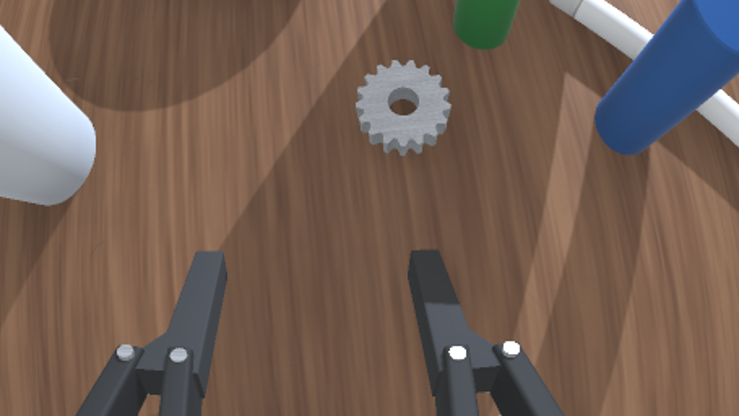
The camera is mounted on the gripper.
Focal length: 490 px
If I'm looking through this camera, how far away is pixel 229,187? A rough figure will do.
193 mm.
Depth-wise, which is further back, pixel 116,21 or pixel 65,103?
Pixel 116,21.
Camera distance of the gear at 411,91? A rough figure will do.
188 mm.
